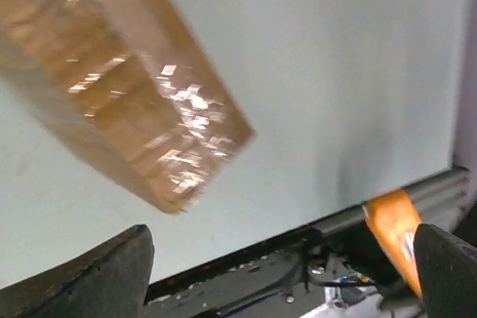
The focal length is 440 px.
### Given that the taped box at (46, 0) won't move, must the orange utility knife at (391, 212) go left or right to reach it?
Left.

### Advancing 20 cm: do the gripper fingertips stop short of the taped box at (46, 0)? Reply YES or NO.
NO.

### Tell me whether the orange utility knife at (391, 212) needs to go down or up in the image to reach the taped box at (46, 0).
Up.

